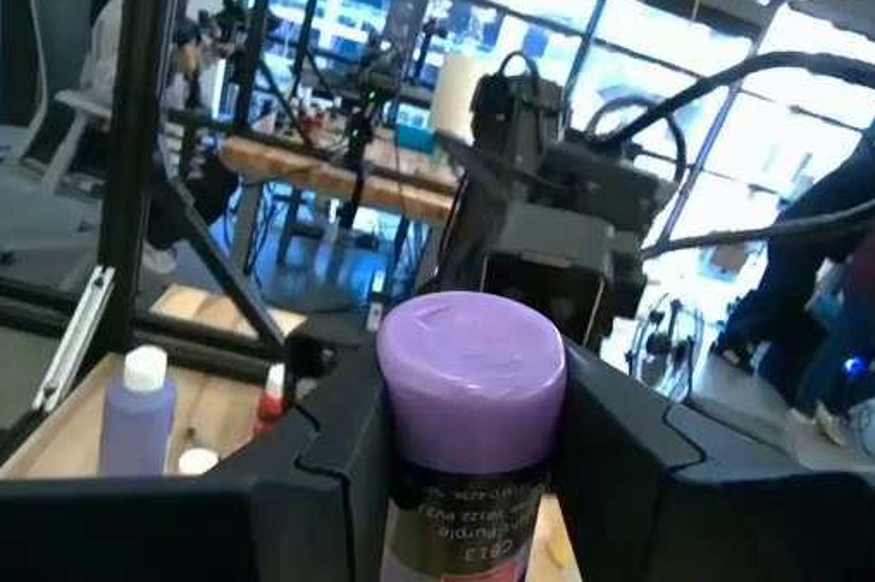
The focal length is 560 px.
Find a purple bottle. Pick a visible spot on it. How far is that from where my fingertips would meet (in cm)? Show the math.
Where the fingertips would meet: pixel (478, 363), depth: about 10.9 cm
Purple bottle: pixel (471, 350), depth: about 8.9 cm
Ahead = object depth - fingertip depth = 8.9 - 10.9 = -2.0 cm
Right of the fingertips: about -0.3 cm
Down from the fingertips: about -0.5 cm
Distance = sqrt(ahead^2 + right^2 + down^2) = sqrt((-2.0)^2 + (-0.3)^2 + (-0.5)^2) = 2.1 cm
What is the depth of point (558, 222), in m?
0.21
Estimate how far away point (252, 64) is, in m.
1.69
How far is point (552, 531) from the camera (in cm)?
58.3
